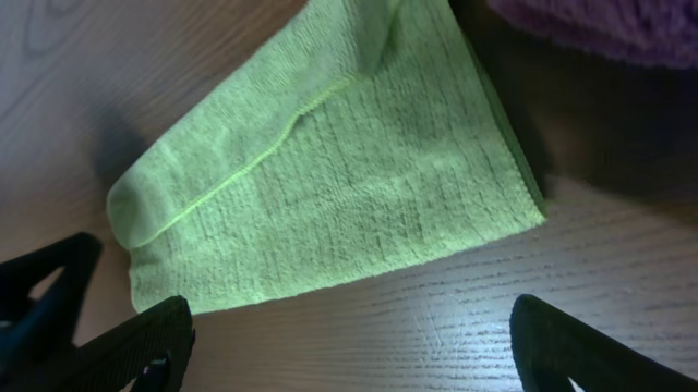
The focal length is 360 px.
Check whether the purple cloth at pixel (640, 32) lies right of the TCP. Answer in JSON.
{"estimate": true}
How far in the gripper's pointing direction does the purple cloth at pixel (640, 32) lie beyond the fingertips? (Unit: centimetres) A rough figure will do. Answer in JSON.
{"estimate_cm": 5}
